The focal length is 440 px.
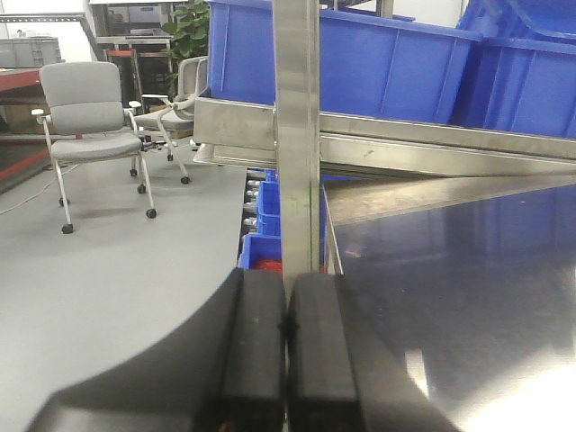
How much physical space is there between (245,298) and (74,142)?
2.72m

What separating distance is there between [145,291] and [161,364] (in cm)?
190.8

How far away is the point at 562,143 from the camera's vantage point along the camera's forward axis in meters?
0.73

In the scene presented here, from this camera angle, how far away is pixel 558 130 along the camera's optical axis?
2.488 ft

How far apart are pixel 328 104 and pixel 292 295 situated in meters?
0.73

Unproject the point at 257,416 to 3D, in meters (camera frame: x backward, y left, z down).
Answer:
(-0.073, 0.003, 0.035)

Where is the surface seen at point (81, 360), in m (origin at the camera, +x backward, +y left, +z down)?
(-1.497, 0.649, 0.539)

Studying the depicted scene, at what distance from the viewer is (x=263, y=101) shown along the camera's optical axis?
2.561ft

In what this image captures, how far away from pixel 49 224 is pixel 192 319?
2.78m

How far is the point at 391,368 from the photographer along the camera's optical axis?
77mm

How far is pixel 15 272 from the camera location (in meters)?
2.06

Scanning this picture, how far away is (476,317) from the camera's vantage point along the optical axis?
1.168 feet

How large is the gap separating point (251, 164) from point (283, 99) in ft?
0.43

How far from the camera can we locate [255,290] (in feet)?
0.34

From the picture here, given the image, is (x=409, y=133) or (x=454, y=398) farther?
(x=409, y=133)

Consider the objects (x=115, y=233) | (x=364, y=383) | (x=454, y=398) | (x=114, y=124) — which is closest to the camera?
(x=364, y=383)

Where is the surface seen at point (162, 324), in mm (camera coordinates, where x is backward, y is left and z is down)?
(-1699, 434, 479)

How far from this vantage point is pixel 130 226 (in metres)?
2.48

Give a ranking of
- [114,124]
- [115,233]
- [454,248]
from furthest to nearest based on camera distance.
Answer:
1. [114,124]
2. [115,233]
3. [454,248]

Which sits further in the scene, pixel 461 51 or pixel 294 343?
pixel 461 51

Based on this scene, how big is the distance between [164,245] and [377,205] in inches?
71.78

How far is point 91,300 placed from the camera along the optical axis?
181.6 cm

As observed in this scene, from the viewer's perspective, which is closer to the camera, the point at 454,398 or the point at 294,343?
the point at 294,343
